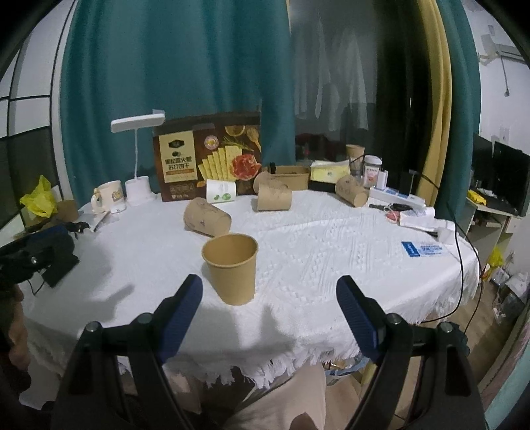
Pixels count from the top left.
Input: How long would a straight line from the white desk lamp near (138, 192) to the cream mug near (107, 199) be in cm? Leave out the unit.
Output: 12
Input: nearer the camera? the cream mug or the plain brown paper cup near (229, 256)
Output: plain brown paper cup
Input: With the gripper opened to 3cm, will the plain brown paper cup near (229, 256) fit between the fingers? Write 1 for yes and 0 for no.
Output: 0
